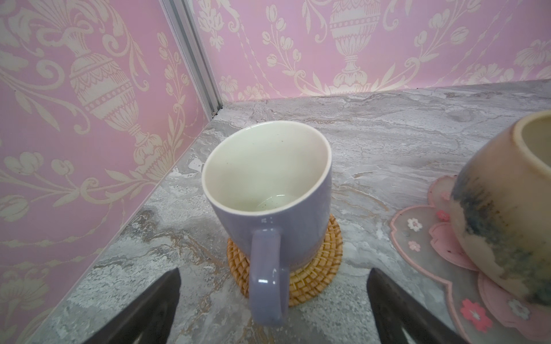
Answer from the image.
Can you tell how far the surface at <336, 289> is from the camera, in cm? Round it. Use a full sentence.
The scene depth at the surface at <336, 289> is 15 cm.

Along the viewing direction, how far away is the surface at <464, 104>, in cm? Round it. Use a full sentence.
The z-distance from the camera to the surface at <464, 104> is 29 cm.

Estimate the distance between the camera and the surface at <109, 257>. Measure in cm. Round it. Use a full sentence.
In camera coordinates, the surface at <109, 257> has a depth of 21 cm.

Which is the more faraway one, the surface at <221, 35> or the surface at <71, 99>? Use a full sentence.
Between the surface at <221, 35> and the surface at <71, 99>, the object deeper in the scene is the surface at <221, 35>.

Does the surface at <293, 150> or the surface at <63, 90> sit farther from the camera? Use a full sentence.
Of the surface at <293, 150> and the surface at <63, 90>, the more remote from the camera is the surface at <63, 90>.

